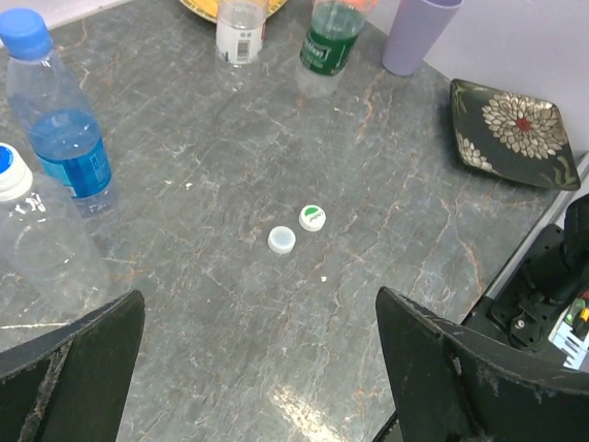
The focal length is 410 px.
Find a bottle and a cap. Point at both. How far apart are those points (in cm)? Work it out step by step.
Bottle: at (30, 217), depth ~ 27.2 cm
Cap: at (22, 28), depth ~ 28.2 cm
Difference in the image plane ~ 13.5 cm
Depth difference = 28.2 - 27.2 = 1.0 cm
Distance = sqrt(difference in the image plane**2 + depth difference**2) = sqrt(13.5**2 + 1.0**2) = 13.5 cm
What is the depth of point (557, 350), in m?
0.47
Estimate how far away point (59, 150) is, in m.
0.36
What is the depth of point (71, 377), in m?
0.09
